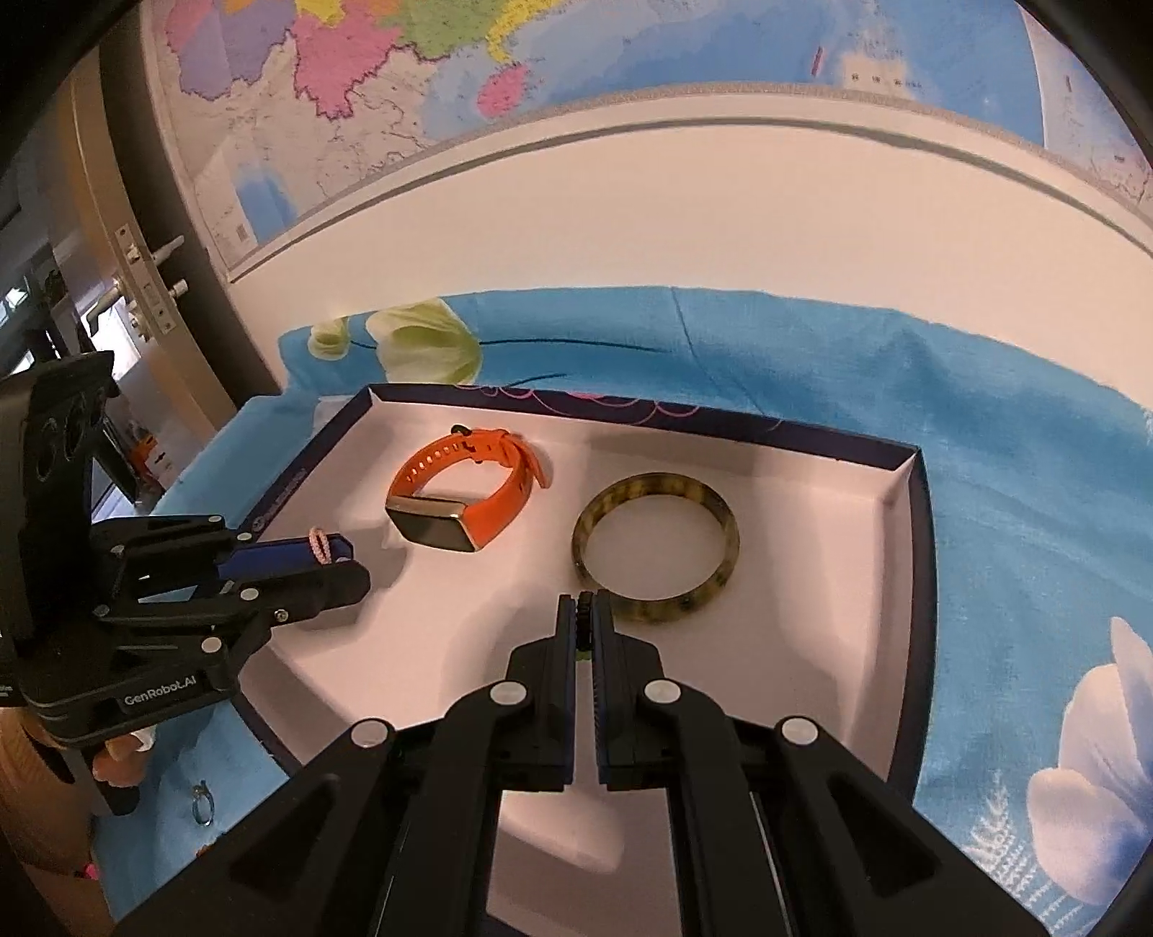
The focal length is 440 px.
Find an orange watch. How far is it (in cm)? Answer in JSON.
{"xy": [434, 522], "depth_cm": 17.1}
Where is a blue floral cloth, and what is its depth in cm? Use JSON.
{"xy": [902, 372], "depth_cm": 16.6}
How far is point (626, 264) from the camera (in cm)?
22.2
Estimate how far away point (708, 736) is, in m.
0.064
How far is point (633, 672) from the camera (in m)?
0.087
